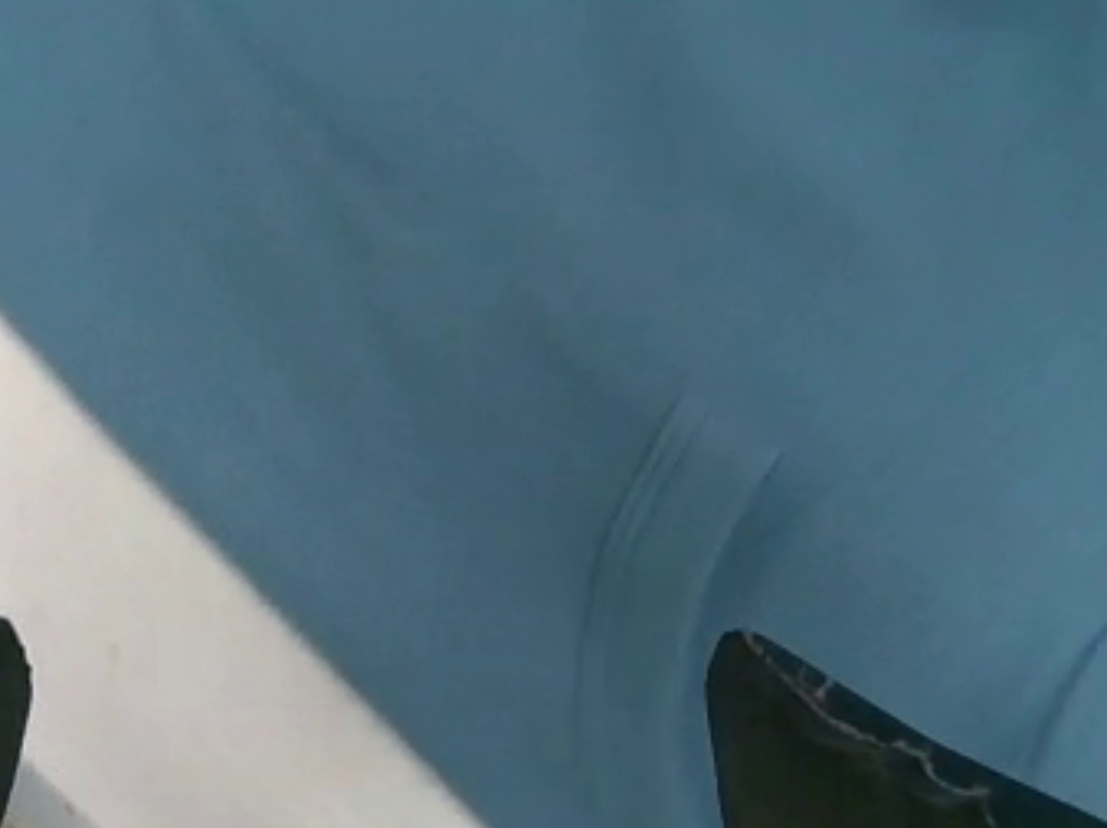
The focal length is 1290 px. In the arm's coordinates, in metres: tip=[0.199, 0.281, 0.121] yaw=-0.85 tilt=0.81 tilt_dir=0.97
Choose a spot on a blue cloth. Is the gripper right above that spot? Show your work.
Blue cloth: at (637, 188)
Going straight down, the gripper lands at: (527, 544)
Error right in the picture ≈ 0.020 m
Error up in the picture ≈ 0.069 m
Picture right, in the arm's axes = (cos(yaw), sin(yaw)) = (cos(-0.85), sin(-0.85)) = (0.660, -0.751)
Picture up, in the arm's axes = (-sin(yaw), cos(yaw)) = (0.751, 0.660)
Move = error right · picture right + error up · picture up = 0.020 · (0.660, -0.751) + 0.069 · (0.751, 0.660) = (0.065, 0.031) m
Target = tip + move = (0.199, 0.281) + (0.065, 0.031) = (0.264, 0.312) m
Distance to move = √(0.065² + 0.031²) = 0.072 m
Lined up (within 0.02 m)? 0.072 ≥ 0.02, so no
